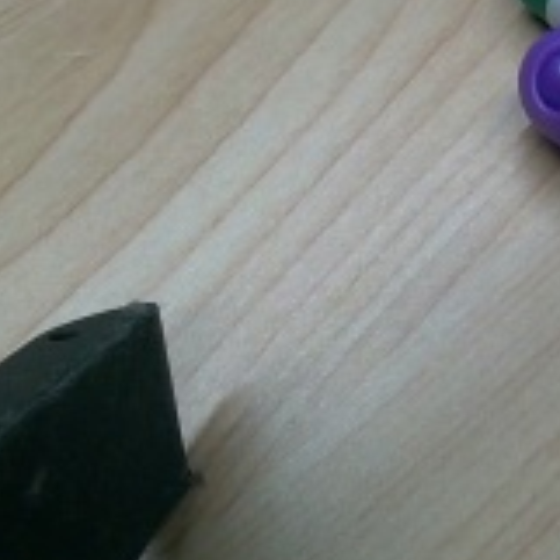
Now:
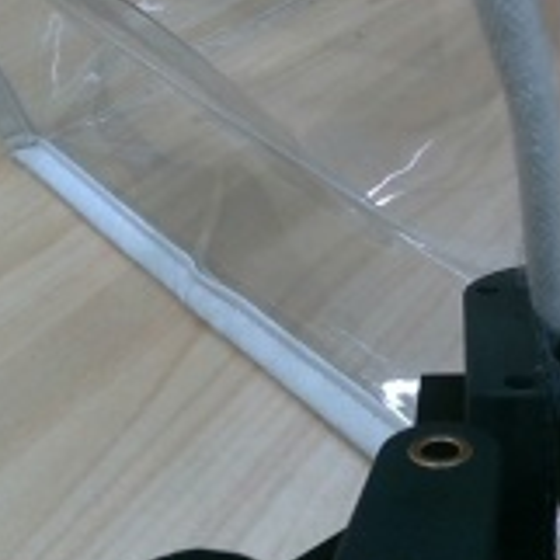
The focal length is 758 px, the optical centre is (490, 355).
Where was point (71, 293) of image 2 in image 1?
out of view
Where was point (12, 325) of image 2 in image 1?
out of view
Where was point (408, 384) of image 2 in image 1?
out of view
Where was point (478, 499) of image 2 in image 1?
on the gripper
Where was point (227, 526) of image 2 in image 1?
out of view
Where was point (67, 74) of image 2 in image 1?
out of view
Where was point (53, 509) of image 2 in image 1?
out of view
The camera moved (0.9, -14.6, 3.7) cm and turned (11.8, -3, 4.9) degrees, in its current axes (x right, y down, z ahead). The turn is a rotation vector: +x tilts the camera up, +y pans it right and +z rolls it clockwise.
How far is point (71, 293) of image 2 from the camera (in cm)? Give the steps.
In image 1: out of view, so can't triangulate
Depth ≈ 18.9 cm
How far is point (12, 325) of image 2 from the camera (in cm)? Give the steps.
In image 1: out of view, so can't triangulate
Depth ≈ 18.7 cm
